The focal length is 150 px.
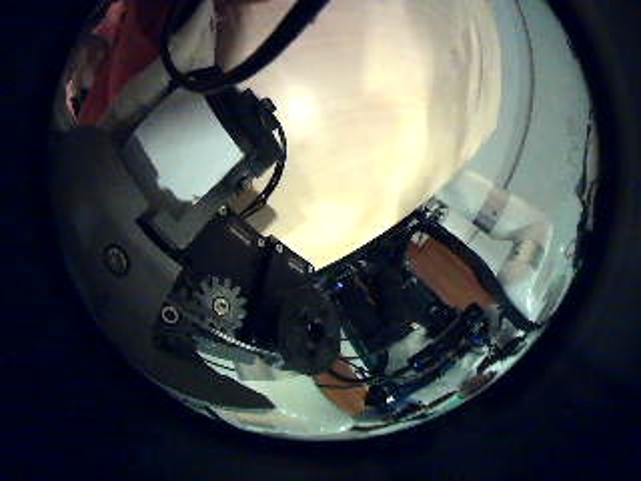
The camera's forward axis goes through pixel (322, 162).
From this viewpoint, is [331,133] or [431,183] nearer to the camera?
[331,133]

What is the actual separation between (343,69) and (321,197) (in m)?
0.087

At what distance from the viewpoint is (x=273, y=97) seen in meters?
0.070

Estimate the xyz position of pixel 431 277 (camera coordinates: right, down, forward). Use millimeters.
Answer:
(988, 1046, 951)

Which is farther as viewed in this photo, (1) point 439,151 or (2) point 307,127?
(1) point 439,151

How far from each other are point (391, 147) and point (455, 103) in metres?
0.124

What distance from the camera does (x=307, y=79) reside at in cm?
7.3

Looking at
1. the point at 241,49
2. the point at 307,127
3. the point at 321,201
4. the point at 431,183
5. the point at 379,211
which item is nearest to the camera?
the point at 241,49

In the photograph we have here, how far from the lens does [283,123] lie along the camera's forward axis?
78mm

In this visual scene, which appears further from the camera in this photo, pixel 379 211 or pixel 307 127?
pixel 379 211

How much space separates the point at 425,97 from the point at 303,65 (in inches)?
4.42

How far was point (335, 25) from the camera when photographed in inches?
2.52

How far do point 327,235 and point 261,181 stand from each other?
0.286ft

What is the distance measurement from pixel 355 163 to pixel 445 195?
0.295 metres

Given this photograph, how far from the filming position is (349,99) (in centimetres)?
8.7

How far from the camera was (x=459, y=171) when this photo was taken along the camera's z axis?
0.789 ft

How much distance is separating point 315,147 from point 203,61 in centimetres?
7.6

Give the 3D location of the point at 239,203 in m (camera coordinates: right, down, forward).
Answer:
(-0.053, 0.026, 0.087)

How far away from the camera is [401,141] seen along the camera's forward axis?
4.81 inches

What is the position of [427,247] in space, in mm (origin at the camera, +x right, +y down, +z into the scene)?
(994, 807, 1129)

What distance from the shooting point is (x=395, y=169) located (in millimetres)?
135

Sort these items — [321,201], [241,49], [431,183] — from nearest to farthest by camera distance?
[241,49] → [321,201] → [431,183]

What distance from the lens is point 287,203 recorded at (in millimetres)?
101
